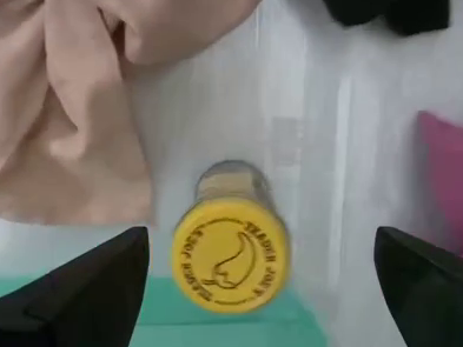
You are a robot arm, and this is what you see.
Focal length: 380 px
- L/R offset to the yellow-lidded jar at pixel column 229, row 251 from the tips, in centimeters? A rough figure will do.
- Looks like 1 centimeter left.
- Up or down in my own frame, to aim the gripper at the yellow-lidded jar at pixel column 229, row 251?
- Move down.
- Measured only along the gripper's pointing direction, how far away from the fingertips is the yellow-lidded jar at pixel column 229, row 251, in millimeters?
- 33 millimeters forward.
